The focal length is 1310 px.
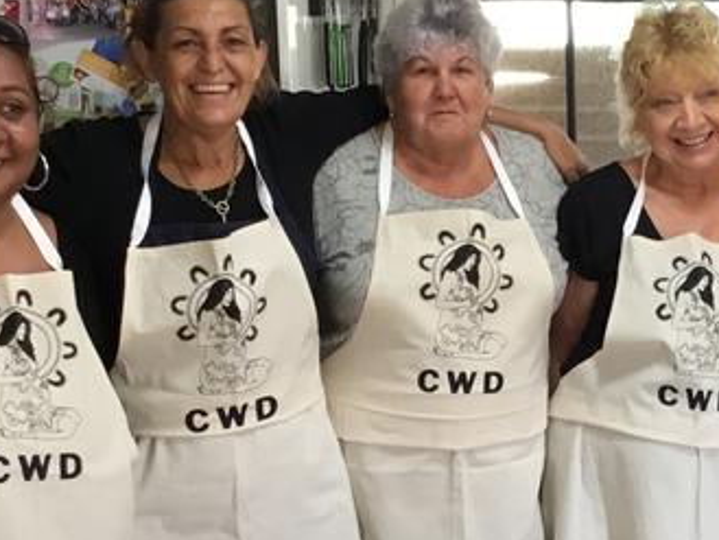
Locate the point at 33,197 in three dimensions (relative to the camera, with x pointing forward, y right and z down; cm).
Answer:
(160, -38, -9)

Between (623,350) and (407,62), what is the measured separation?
0.46 meters

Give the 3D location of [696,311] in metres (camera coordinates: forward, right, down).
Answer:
(1.65, 0.43, 0.05)

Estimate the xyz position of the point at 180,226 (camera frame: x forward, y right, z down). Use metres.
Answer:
(1.58, -0.21, -0.05)

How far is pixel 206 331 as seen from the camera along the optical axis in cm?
156

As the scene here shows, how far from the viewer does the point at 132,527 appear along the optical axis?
1.55m

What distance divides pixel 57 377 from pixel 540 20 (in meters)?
1.11

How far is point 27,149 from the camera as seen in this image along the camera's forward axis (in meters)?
1.44

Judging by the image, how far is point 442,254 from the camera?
166 centimetres

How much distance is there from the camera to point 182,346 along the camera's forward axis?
61.3 inches

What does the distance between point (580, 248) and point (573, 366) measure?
0.16 meters

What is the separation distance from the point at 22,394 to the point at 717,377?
84 cm

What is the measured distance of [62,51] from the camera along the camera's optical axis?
187cm

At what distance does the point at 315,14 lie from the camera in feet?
6.62

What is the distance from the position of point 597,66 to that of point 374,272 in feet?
2.45

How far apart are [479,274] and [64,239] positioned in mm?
506

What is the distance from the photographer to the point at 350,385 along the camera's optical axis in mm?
1697

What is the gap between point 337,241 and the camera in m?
1.69
